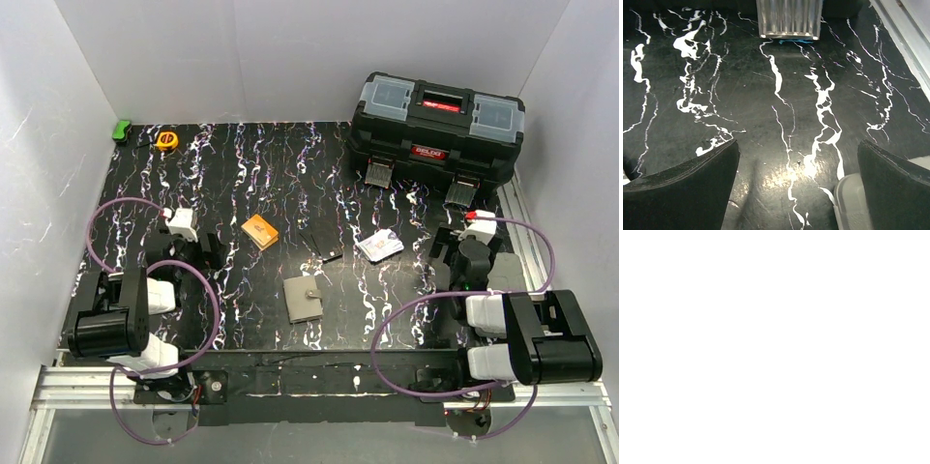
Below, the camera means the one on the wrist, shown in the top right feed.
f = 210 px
Distance from the fingertips to the grey lid @ x=851, y=201: 5 cm.
